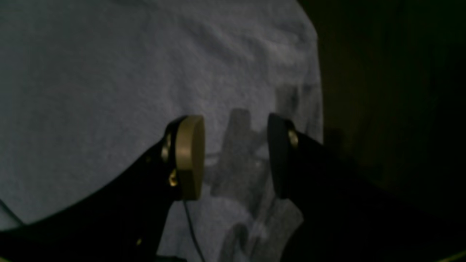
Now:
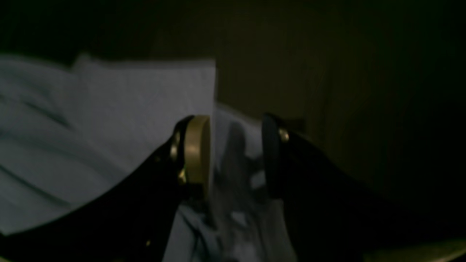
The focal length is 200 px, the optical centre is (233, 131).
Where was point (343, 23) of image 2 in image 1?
[378, 71]
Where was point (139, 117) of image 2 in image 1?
[119, 163]
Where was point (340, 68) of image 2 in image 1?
[365, 130]
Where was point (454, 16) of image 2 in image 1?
out of view
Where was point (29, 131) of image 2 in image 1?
out of view
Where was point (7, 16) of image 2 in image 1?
out of view
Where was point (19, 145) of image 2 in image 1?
out of view
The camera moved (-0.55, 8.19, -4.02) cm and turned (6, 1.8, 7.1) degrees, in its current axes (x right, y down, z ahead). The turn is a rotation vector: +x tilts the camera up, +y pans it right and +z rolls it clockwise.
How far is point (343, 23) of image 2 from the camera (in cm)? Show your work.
Same point in image 1: (378, 71)
Lens distortion: small
Corrected for the turn = (378, 71) rotated by (-6, -1.8, -7.1) degrees = (358, 78)
Parallax in y = 78 - 23 = 55 px
Pixels from centre = 78 - 131 = -53 px
Depth = (focal length × move down - pixels from centre × move ahead) / parallax = (200 × 8.19 - (-53) × (-4.02)) / 55 = (1638 - 213.06) / 55 = 1424.94 / 55 = 25.9 cm
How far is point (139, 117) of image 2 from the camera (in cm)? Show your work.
Same point in image 1: (119, 163)
Lens distortion: small
Corrected for the turn = (119, 163) rotated by (-6, -1.8, -7.1) degrees = (114, 201)
Parallax in y = 201 - 117 = 84 px
Pixels from centre = 201 - 131 = 70 px
Depth = (focal length × move down - pixels from centre × move ahead) / parallax = (200 × 8.19 - 70 × (-4.02)) / 84 = (1638 - (-281.4)) / 84 = 1919.4 / 84 = 22.9 cm
